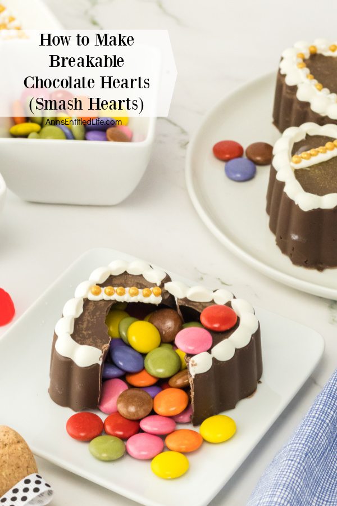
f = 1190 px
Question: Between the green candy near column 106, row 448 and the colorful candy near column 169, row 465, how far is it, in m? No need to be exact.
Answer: 0.03 m

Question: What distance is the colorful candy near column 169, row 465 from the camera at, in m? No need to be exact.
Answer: 0.47 m

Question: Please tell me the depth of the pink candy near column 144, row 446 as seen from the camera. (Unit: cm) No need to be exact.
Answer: 48 cm

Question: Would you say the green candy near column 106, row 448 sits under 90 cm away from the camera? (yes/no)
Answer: yes

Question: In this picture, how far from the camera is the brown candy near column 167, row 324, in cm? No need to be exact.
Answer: 51 cm

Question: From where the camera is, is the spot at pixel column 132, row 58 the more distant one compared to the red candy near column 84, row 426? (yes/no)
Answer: yes

